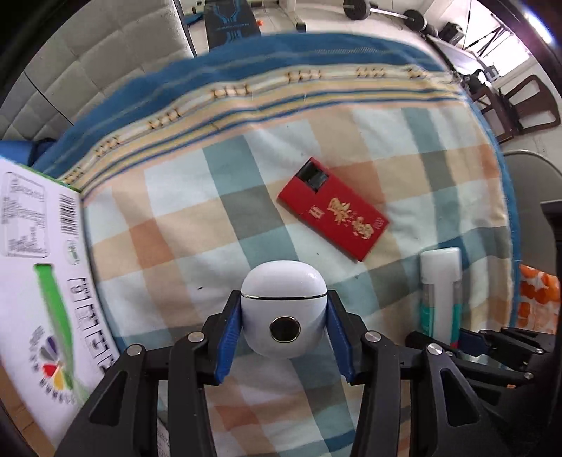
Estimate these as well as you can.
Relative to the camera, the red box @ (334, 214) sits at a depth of 119 millimeters.
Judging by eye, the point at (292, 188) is 117 millimeters from the camera.
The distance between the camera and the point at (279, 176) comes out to 118 millimeters.
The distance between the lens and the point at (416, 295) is 126 millimeters.
